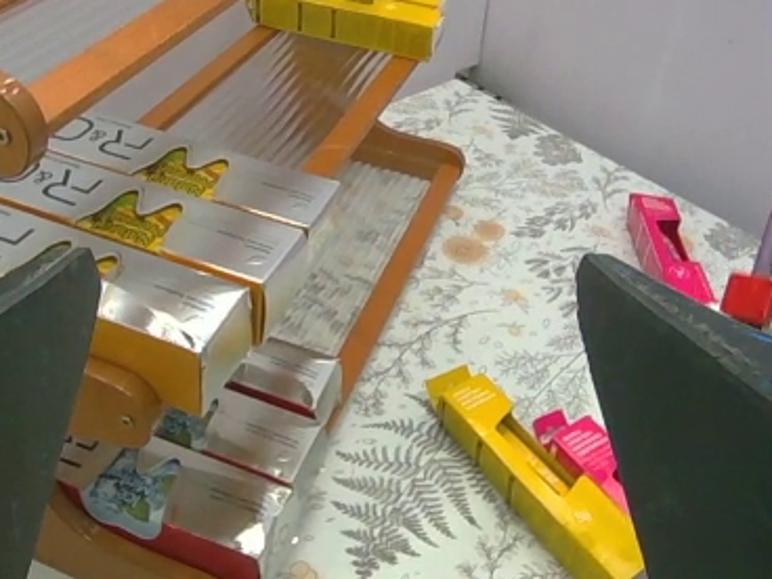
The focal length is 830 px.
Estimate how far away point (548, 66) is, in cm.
96.1
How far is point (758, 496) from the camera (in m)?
0.09
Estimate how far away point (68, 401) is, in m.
0.14
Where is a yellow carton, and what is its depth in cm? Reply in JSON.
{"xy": [571, 515], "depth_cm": 47.3}
